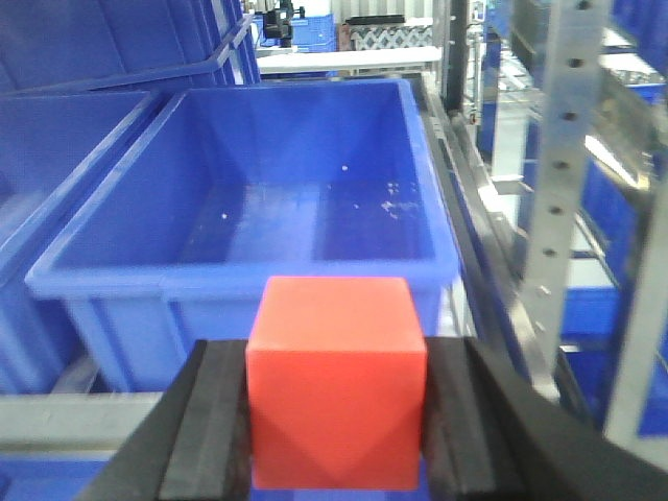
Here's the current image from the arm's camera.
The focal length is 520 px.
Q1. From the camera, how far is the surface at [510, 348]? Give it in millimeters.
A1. 558 millimeters

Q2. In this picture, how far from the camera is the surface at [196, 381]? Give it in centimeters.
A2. 9.5 centimeters

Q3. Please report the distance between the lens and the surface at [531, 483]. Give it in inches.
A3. 2.9 inches

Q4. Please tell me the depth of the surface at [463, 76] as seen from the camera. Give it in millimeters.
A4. 1065 millimeters

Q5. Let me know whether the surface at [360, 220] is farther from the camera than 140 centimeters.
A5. nope

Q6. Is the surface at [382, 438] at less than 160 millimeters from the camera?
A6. yep

